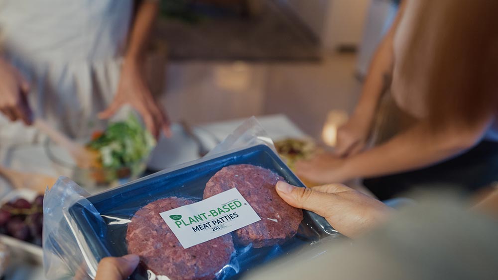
Prompt: Kindly provide the distance between the wooden serving utensil at 68,145 and the white product label at 210,218. Answer in inches.
Response: 23.0in

Prompt: Where along the depth axis is the wooden serving utensil at 68,145, counting from the camera (inches)?
Response: 45.3in

Prompt: wondering how long the white product label is
Answer in inches.
Response: 3.9in

